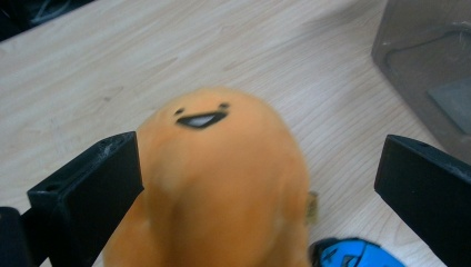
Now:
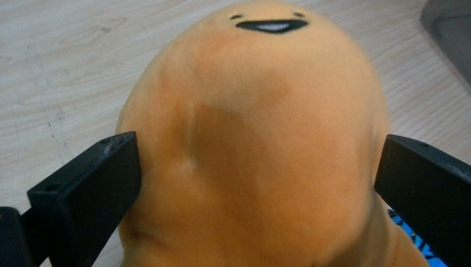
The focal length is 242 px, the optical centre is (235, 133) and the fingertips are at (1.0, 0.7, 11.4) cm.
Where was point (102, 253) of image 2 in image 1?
out of view
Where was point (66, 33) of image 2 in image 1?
[78, 106]
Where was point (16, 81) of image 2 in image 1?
[43, 150]
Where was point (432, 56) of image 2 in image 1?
[384, 88]
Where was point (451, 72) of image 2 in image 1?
[400, 103]
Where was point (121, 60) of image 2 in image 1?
[119, 124]
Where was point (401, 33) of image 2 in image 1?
[355, 70]
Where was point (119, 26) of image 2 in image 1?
[117, 94]
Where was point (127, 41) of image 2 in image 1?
[123, 107]
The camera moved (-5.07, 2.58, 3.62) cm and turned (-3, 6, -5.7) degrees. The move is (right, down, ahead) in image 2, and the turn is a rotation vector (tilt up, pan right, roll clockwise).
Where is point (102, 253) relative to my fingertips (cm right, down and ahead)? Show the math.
Same point in image 1: out of view, so can't triangulate
Estimated depth ≈ 13.6 cm
Right of the camera = (x - centre x) · depth / focal length = (102 - 235) · 13.6 / 242 = -7.5 cm
Down from the camera = (y - centre y) · depth / focal length = (253 - 133) · 13.6 / 242 = 6.7 cm
Offset = (right, down, depth) - fingertips = (-7.5, 6.7, 13.6) - (1.0, 0.7, 11.4) = (-8.5, 6.0, 2.2) cm
Would the fingertips close on that exact spot? no
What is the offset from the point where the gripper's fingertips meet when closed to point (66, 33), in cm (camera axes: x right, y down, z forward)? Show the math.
Same point in image 1: (78, 106)
Lens distortion: small
With the camera's turn undone = (78, 106) rotated by (3, -6, 5.7) degrees = (42, 72)
Disparity in y = 72 - 33 = 39 px
Pixels from centre = 72 - 133 = -61 px
Depth = (focal length · move down - pixels from centre · move ahead) / disparity = (242 · 2.58 - (-61) · 3.62) / 39 = (624.36 - (-220.82)) / 39 = 845.18 / 39 = 21.7 cm
Right of the camera ≈ -15.4 cm
Down from the camera ≈ -9.1 cm
Offset = (right, down, depth) - fingertips = (-15.4, -9.1, 21.7) - (1.0, 0.7, 11.4) = (-16.4, -9.8, 10.3) cm
Would the fingertips close on that exact spot? no
